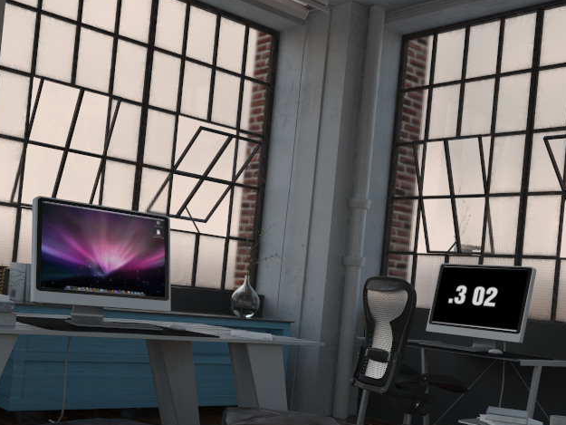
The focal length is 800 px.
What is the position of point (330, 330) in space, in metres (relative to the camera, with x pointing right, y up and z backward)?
(0.38, -0.93, -6.29)

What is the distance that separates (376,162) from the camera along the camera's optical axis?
21.9 feet

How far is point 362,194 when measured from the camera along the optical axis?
6.37 meters

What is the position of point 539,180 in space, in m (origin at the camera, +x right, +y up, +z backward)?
(1.81, 0.22, -5.79)

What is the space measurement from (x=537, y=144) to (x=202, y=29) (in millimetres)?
2734

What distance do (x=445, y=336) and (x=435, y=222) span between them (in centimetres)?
98

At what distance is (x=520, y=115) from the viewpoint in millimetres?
5989

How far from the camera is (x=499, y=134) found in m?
6.08

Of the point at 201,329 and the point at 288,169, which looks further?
the point at 288,169

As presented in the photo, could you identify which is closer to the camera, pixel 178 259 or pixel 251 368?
pixel 251 368

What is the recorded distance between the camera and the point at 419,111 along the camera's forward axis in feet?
21.9

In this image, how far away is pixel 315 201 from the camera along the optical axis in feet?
21.2

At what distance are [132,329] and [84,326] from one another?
0.76 feet

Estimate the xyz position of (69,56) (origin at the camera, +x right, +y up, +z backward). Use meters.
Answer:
(-1.52, 1.10, -5.75)

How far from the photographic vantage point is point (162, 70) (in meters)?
6.28

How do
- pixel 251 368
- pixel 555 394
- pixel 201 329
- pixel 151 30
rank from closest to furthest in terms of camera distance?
pixel 251 368, pixel 201 329, pixel 555 394, pixel 151 30

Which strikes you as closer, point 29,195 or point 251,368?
point 251,368

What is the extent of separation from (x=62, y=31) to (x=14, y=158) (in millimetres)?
976

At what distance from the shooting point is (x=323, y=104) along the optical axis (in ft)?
21.5

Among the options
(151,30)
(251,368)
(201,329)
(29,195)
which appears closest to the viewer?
(251,368)

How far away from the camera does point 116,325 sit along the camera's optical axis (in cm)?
348

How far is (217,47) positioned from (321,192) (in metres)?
1.46

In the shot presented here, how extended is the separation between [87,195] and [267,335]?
2507 millimetres
